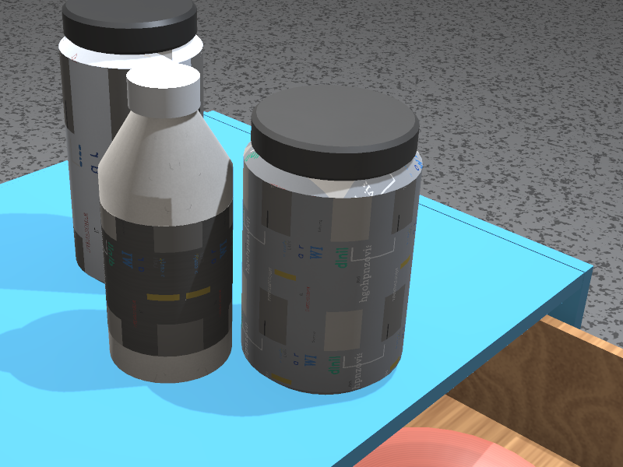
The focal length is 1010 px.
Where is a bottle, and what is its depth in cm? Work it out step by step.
Location: (167, 232)
Endpoints: (165, 62), (165, 383)
Size in pixels = 383 − 62 = 321 px
Actual size ≈ 14.3 cm
Depth = focal length × actual size ÷ size in pixels = 1010 × 14.3 ÷ 321 = 45.0 cm
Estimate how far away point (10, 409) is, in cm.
43.5
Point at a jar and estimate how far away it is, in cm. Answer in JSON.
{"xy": [328, 236], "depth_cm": 40.6}
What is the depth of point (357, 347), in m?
0.436
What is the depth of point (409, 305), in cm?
52.1
